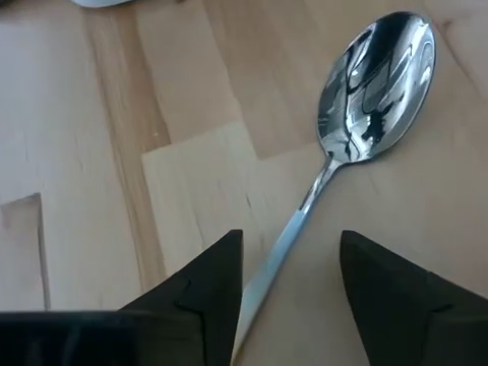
- wrist-cam gripper alignment to the spoon at (374, 93): right by 2.8 centimetres / up by 4.7 centimetres
- the spoon at (374, 93) axial distance ahead of gripper: 1.9 centimetres
